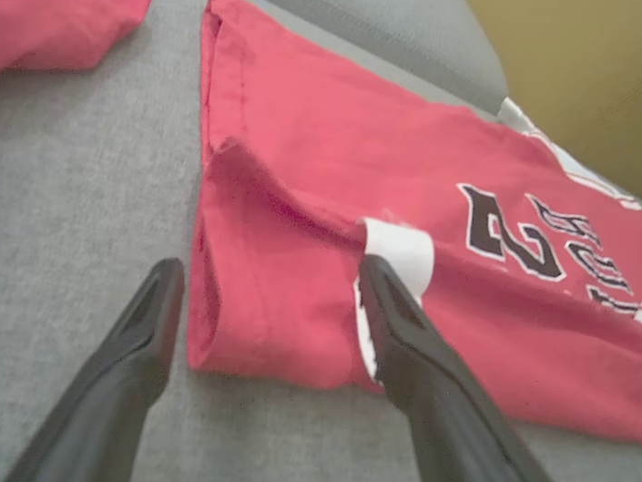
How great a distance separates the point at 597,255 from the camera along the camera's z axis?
1.030 feet

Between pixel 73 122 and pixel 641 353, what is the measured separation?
0.29m

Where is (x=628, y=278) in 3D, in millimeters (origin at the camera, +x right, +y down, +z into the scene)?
(207, 25, 321)

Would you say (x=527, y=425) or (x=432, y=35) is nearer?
(x=527, y=425)

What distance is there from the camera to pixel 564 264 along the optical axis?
11.02 inches

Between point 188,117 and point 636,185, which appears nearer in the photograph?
point 188,117

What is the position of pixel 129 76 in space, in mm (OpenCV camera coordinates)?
(-80, -69, 177)

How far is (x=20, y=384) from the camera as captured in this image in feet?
0.34

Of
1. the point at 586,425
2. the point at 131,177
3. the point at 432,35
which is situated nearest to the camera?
the point at 131,177

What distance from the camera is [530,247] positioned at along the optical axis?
26.7cm

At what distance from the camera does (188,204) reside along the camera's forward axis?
0.16m

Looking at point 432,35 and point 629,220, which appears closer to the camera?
point 629,220

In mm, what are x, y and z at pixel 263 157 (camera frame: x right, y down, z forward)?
(-24, -36, 187)

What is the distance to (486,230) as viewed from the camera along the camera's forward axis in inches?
9.69

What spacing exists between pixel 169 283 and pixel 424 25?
0.57 meters

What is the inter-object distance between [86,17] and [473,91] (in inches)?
21.77

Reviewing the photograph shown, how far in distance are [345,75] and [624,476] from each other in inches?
9.87

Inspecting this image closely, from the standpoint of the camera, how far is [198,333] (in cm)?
12.9

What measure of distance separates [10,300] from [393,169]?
18.3cm

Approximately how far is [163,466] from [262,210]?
0.08 metres

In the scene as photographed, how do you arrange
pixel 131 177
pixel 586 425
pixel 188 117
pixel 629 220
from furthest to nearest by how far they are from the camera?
1. pixel 629 220
2. pixel 586 425
3. pixel 188 117
4. pixel 131 177

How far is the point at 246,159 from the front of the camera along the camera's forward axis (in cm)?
14.4

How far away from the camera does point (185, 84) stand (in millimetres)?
194
